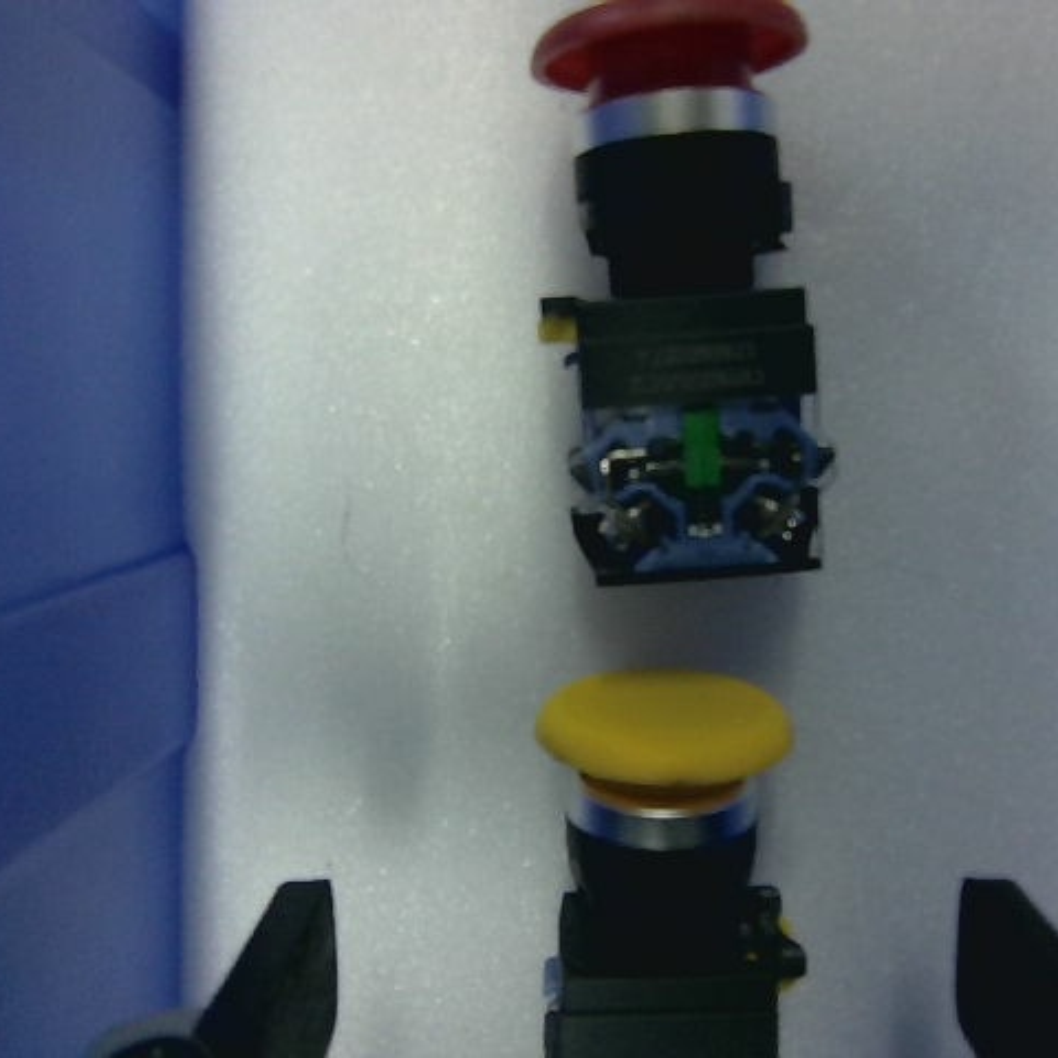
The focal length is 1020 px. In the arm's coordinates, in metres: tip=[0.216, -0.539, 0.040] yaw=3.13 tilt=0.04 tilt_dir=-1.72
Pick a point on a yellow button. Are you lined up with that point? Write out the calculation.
Yellow button: at (642, 728)
Where the gripper would land: (656, 899)
Offset right in the image ≈ -0.002 m
Offset up in the image ≈ 0.029 m
Image right, in the arm's axes = (cos(yaw), sin(yaw)) = (cos(3.13), sin(3.13)) = (-1.000, 0.012)
Image up, in the arm's axes = (-sin(yaw), cos(yaw)) = (-0.012, -1.000)
Move = offset right × image right + offset up × image up = -0.002 × (-1.000, 0.012) + 0.029 × (-0.012, -1.000) = (0.002, -0.029) m
Target = tip + move = (0.216, -0.539) + (0.002, -0.029) = (0.218, -0.568) m
Distance to move = √(0.002² + (-0.029)²) = 0.029 m
Lined up (within 0.02 m)? 0.029 ≥ 0.02, so no
